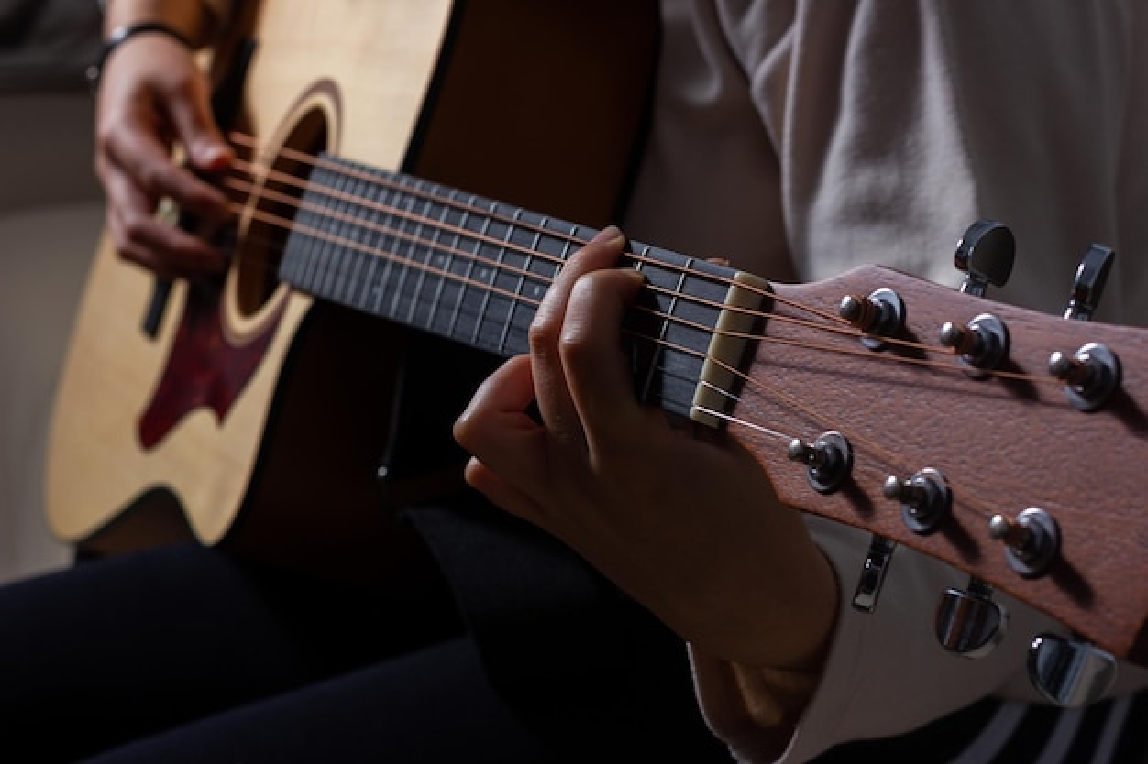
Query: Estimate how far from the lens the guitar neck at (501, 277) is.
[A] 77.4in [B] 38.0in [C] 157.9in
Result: B
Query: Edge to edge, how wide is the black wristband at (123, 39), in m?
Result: 0.009m
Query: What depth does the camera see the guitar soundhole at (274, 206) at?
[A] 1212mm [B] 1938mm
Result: A
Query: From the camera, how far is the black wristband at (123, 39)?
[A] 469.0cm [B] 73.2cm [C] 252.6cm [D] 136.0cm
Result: D
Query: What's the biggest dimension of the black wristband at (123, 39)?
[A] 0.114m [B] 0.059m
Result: B
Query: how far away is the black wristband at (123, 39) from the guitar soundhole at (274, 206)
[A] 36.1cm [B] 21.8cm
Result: B
